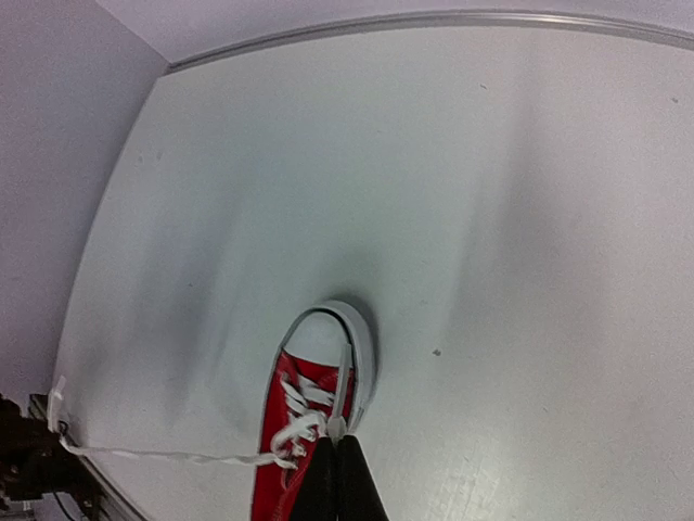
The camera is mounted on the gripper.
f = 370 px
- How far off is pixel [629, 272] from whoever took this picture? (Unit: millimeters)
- approximately 235 mm
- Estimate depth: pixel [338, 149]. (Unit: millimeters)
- approximately 388 mm
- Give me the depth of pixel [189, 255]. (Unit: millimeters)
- approximately 446 mm
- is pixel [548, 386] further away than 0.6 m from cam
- nope
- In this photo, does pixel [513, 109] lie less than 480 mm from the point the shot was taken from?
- yep
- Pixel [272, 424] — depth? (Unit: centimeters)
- approximately 30.1 cm
